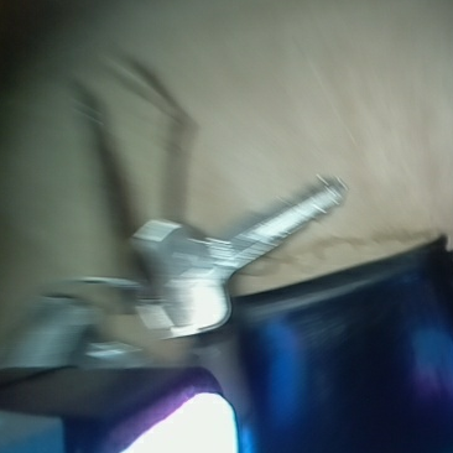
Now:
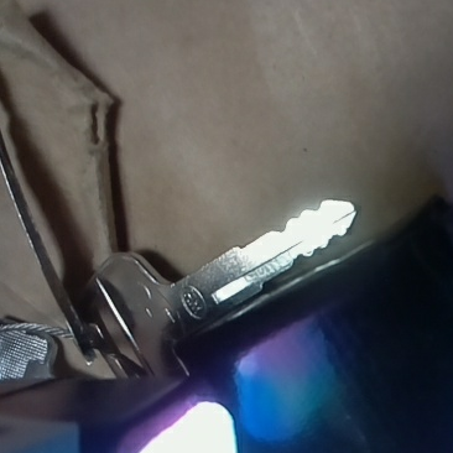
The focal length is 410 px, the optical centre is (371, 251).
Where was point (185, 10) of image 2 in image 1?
[243, 71]
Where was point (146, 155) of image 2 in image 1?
[214, 161]
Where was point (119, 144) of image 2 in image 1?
[196, 155]
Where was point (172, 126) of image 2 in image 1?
[233, 142]
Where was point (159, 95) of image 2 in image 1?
[225, 123]
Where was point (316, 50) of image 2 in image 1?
[324, 90]
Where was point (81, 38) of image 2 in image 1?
[173, 90]
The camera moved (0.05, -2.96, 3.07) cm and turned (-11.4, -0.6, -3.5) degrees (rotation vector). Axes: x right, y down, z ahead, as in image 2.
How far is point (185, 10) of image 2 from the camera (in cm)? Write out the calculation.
In image 1: (243, 71)
Lens distortion: too large to triangulate
Depth ≈ 6.0 cm
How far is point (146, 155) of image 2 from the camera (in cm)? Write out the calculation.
In image 1: (214, 161)
Lens distortion: too large to triangulate
Depth ≈ 6.7 cm
